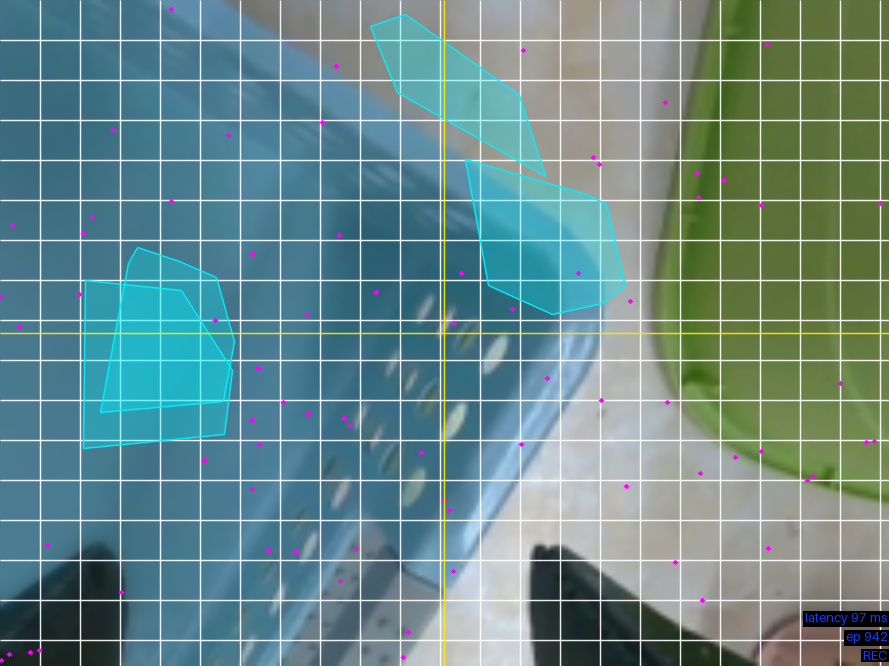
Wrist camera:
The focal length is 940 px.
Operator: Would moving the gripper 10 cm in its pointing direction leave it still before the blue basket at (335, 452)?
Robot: No
